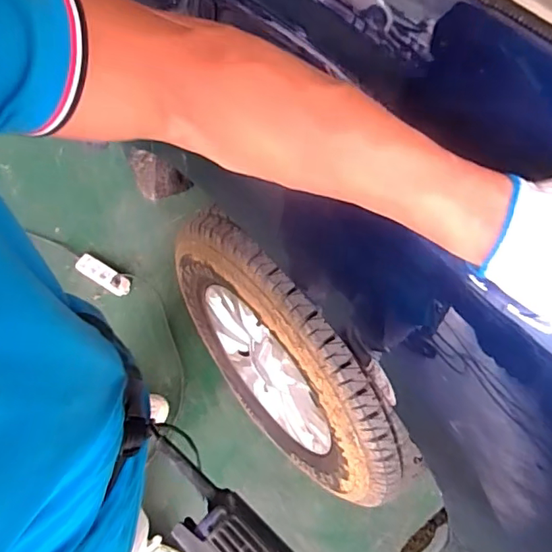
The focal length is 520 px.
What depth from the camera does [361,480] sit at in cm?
96.6

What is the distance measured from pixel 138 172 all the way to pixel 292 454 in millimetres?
755

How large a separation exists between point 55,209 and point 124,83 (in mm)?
1608

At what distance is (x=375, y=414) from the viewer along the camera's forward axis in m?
0.850

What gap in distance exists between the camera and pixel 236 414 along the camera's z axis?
147.6 cm

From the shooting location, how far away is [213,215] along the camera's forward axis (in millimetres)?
1009

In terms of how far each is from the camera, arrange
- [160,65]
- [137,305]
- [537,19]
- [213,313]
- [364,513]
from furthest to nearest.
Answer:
1. [137,305]
2. [364,513]
3. [213,313]
4. [537,19]
5. [160,65]

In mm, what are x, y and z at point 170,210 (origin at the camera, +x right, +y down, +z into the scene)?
(-352, -218, 1746)

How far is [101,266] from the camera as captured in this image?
1610mm

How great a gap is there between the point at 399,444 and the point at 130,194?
49.98 inches

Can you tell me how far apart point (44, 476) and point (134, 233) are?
1.456 m

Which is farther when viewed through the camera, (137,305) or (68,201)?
(68,201)

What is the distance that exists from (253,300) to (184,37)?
0.638 metres

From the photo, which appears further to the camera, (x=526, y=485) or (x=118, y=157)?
(x=118, y=157)

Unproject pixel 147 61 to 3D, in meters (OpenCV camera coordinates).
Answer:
(-0.072, -0.120, 0.293)

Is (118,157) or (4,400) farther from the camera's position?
(118,157)

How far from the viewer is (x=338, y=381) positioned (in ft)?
2.758

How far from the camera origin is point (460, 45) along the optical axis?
1.318ft

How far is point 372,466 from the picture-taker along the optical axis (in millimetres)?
911

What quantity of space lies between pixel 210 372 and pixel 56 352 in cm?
115.6

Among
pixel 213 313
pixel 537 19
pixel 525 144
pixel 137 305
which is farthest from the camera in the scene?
pixel 137 305

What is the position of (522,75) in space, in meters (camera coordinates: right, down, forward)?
(0.176, -0.143, 0.374)

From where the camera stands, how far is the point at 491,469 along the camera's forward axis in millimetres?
826
